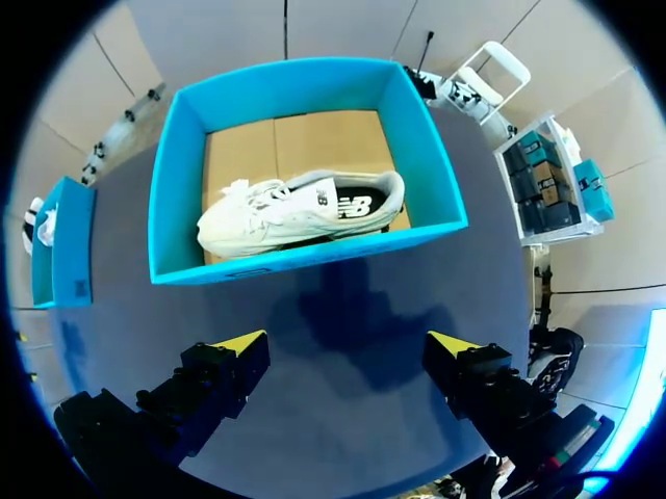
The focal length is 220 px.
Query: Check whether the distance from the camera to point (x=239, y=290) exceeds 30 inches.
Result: nope
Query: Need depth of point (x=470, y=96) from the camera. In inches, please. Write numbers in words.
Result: fifty-seven inches
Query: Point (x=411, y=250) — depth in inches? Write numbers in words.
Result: fourteen inches
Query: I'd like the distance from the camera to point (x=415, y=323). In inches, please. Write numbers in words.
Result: fourteen inches
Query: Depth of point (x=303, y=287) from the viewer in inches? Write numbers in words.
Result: thirteen inches
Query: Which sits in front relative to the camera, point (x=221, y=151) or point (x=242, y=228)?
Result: point (x=242, y=228)
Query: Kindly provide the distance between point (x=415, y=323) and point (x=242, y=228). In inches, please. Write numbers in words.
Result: twelve inches
